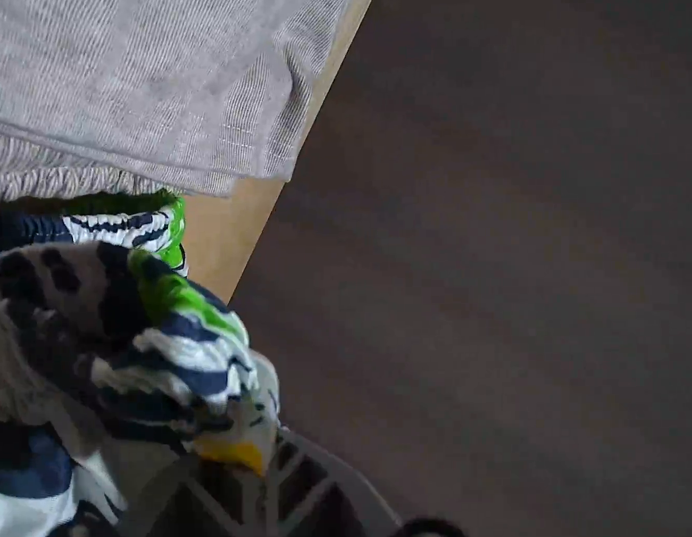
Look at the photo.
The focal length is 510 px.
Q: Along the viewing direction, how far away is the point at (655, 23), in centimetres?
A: 68.0 cm.
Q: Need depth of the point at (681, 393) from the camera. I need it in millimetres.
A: 754 mm.
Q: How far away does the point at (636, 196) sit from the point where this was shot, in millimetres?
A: 729 mm.
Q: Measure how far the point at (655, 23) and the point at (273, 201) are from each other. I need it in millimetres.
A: 652 mm.
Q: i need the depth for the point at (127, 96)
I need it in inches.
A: 5.4 in.
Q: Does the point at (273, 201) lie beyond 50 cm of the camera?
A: No.
